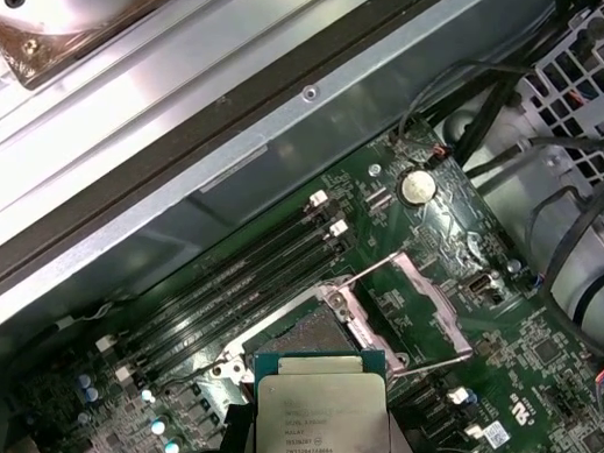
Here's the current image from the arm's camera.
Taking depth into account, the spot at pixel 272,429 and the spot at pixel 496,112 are 24.1 centimeters apart.
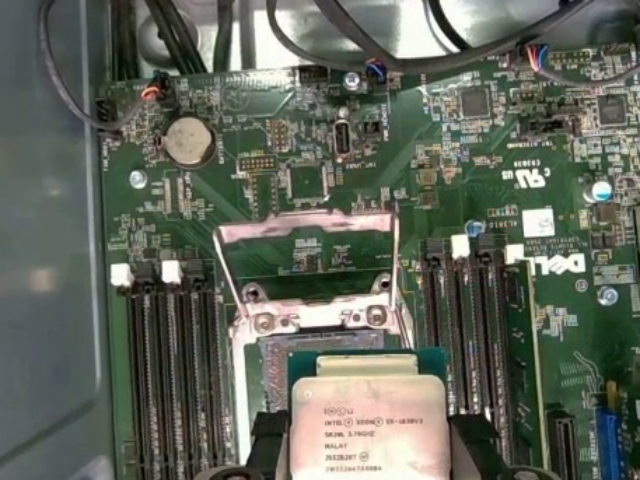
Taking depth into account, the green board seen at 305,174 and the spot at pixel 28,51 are 11.3 centimeters apart.
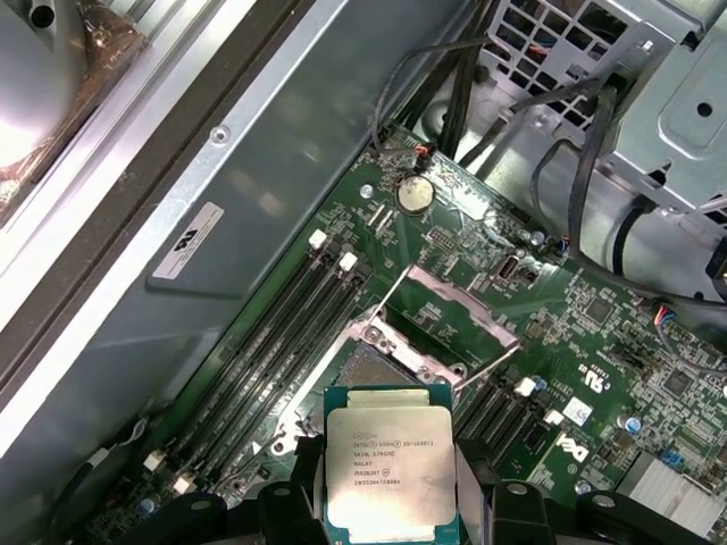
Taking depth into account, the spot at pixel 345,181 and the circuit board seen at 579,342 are 16.1 centimeters apart.
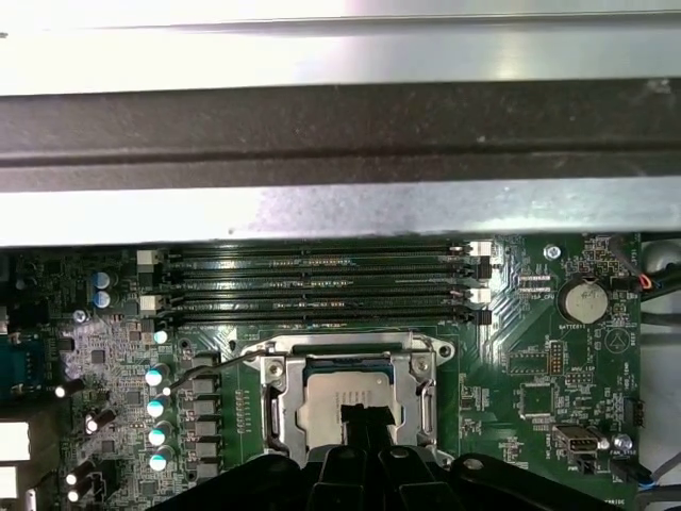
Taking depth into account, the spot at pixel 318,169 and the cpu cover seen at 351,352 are 16.0 centimeters apart.
